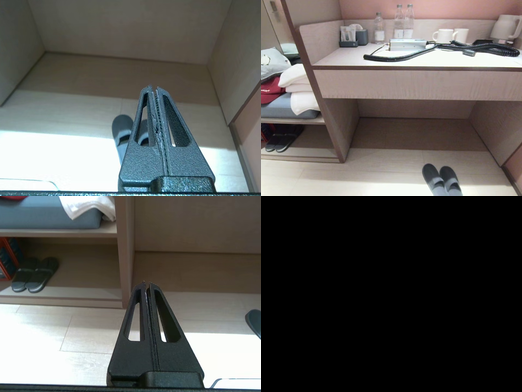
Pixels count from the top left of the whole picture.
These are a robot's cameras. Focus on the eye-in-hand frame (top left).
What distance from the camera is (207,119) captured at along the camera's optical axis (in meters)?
0.90

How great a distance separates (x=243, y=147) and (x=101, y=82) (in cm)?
81.2

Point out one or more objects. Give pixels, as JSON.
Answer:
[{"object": "slippers", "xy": [121, 131]}]

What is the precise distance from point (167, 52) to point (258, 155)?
79.2cm

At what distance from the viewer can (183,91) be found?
103.4 cm

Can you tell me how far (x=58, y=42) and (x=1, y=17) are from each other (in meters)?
0.37

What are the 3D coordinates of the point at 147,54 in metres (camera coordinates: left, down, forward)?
(-0.116, -0.300, 1.208)

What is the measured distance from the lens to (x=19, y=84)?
1.05 metres

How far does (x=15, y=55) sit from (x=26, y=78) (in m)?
0.15

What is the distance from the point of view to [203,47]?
1.12m

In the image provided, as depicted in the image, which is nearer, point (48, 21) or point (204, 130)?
point (204, 130)

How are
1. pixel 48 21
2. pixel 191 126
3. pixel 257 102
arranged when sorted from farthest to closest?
pixel 48 21 > pixel 191 126 > pixel 257 102

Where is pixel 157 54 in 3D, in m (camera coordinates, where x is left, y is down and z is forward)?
(-0.191, -0.296, 1.201)

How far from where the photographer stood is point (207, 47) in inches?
44.02

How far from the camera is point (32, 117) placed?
900 millimetres

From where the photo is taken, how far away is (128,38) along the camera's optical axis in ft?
3.74

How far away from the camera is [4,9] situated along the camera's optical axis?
2.936 feet

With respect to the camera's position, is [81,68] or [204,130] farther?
[81,68]
